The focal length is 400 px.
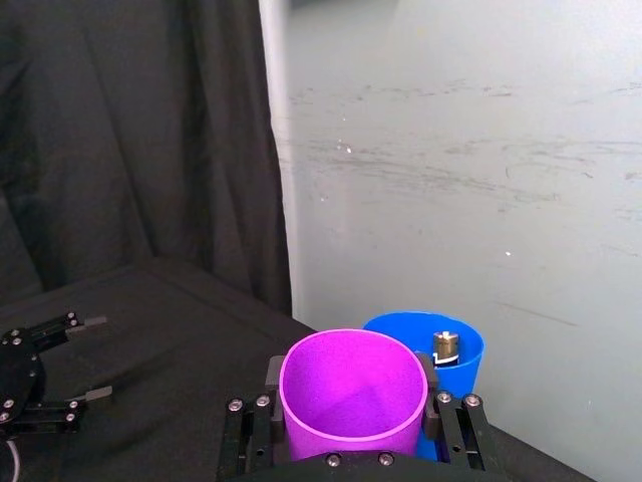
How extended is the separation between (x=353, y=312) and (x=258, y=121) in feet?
1.588

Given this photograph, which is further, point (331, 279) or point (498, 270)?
point (331, 279)

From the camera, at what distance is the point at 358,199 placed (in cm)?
80.7

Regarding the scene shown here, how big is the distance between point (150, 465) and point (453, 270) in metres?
0.540

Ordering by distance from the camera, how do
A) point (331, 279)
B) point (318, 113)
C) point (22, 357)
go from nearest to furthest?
point (22, 357) < point (318, 113) < point (331, 279)

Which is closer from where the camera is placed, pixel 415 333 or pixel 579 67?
pixel 415 333

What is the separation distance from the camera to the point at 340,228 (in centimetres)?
87.1

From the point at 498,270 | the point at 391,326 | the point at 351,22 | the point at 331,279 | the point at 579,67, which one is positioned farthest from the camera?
the point at 331,279

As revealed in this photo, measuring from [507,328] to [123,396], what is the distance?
58.0 cm

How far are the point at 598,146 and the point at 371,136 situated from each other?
1.176ft

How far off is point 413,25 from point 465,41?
92mm

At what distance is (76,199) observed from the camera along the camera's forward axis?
0.712 meters

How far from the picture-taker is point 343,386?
0.542ft

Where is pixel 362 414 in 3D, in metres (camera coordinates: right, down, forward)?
(0.018, 0.073, 0.166)

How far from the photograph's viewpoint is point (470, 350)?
0.214m

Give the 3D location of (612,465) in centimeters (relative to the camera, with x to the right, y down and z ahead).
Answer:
(45.2, 34.6, 60.7)

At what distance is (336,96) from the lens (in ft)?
2.496

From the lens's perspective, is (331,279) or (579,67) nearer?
(579,67)

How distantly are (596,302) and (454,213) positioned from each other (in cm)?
23.8

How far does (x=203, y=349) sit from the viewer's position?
0.517m

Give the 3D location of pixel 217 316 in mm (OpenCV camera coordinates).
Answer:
(-154, 113, 592)

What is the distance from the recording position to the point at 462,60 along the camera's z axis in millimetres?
574

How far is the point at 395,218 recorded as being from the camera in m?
0.755
